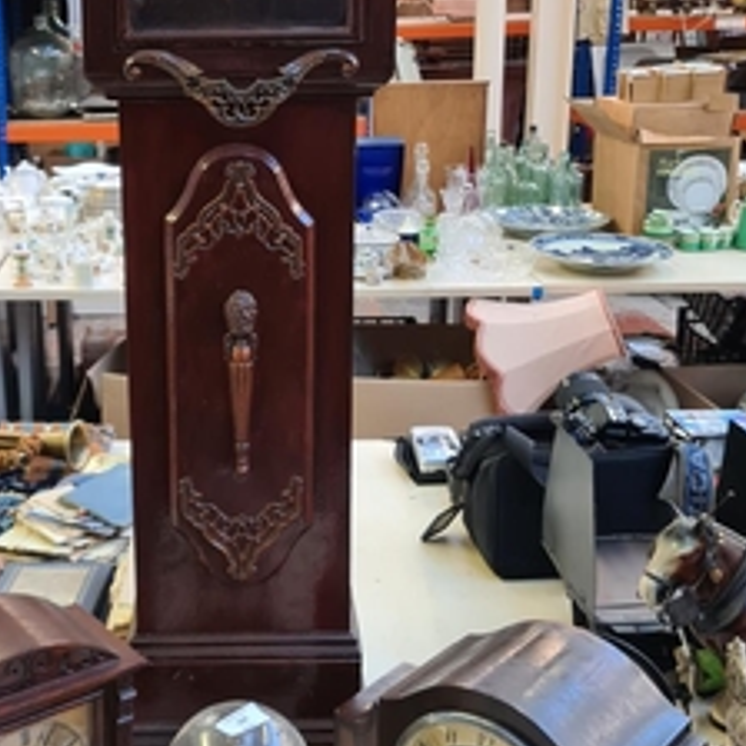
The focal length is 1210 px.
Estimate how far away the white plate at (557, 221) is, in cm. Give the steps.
Edges: (497, 223), (604, 217)
Physical size ≈ 30.9 cm
Apparent size = √((604 - 497)² + (223 - 217)²) = 107 px
Depth = focal length · physical size / apparent size = 1210 · 30.9 / 107 = 349.4 cm
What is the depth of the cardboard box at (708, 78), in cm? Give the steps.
Edges: (683, 65), (727, 92)
Physical size ≈ 15.6 cm
Apparent size = √((727 - 683)² + (92 - 65)²) = 52 px
Depth = focal length · physical size / apparent size = 1210 · 15.6 / 52 = 363.0 cm
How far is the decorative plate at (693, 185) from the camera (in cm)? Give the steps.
Edges: (697, 153), (697, 217)
Physical size ≈ 17.7 cm
Apparent size = 217 - 153 = 64 px
Depth = focal length · physical size / apparent size = 1210 · 17.7 / 64 = 334.6 cm
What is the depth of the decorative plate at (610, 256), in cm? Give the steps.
Edges: (537, 253), (670, 253)
Physical size ≈ 35.0 cm
Apparent size = 670 - 537 = 133 px
Depth = focal length · physical size / apparent size = 1210 · 35.0 / 133 = 318.4 cm
